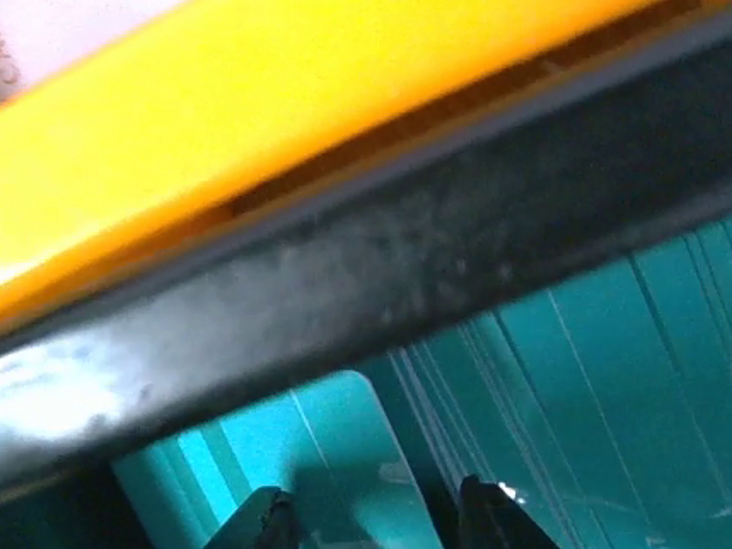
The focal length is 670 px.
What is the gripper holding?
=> Nothing that can be seen
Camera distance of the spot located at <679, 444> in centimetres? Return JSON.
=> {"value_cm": 10.0}
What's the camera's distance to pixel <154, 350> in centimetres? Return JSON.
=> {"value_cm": 3.7}
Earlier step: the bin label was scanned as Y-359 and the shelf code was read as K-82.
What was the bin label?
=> The bin label was Y-359.
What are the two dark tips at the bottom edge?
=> They look like the tips of the gripper's fingers.
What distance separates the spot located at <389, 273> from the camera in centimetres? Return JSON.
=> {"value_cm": 3.5}
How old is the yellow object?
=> The photo can't show how old the yellow object is.
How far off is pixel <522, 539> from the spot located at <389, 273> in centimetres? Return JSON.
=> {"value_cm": 5.1}
